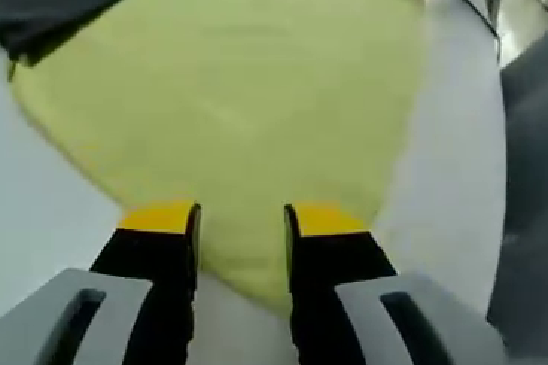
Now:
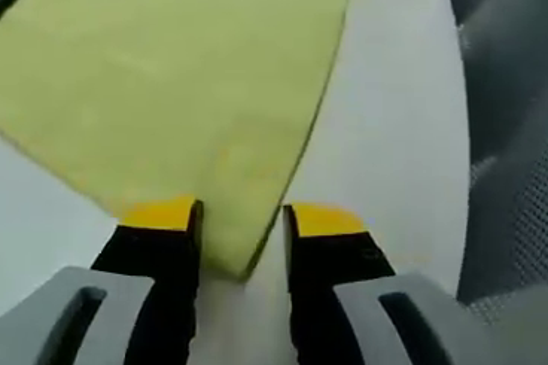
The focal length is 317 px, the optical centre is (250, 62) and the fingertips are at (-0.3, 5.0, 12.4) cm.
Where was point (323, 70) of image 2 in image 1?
[391, 150]
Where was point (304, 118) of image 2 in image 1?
[372, 191]
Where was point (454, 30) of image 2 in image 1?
[500, 122]
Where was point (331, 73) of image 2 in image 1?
[396, 152]
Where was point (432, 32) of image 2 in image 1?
[482, 122]
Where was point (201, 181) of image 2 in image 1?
[259, 228]
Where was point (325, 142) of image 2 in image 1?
[387, 215]
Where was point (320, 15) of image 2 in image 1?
[387, 92]
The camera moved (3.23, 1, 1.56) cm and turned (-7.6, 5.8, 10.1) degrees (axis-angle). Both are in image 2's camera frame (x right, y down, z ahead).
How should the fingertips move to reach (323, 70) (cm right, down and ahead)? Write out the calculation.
Same point in image 1: (391, 150)
Lens distortion: too large to triangulate
Depth by eye ≈ 17.8 cm
Right of the camera = (x − centre x) × depth / focal length = (323 − 250) × 17.8 / 317 = 4.1 cm
Down from the camera = (y − centre y) × depth / focal length = (70 − 62) × 17.8 / 317 = 0.4 cm
From the fingertips = (right, down, depth) − fingertips = (4.1, 0.4, 17.8) − (-0.3, 5.0, 12.4) = (4.4, -4.6, 5.4) cm
Would closing now pinch that exact spot? no
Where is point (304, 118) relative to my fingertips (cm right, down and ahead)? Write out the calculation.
Same point in image 1: (372, 191)
Lens distortion: too large to triangulate
Depth by eye ≈ 15.6 cm
Right of the camera = (x − centre x) × depth / focal length = (304 − 250) × 15.6 / 317 = 2.7 cm
Down from the camera = (y − centre y) × depth / focal length = (118 − 62) × 15.6 / 317 = 2.8 cm
From the fingertips = (right, down, depth) − fingertips = (2.7, 2.8, 15.6) − (-0.3, 5.0, 12.4) = (3.0, -2.2, 3.2) cm
Would closing now pinch that exact spot? no
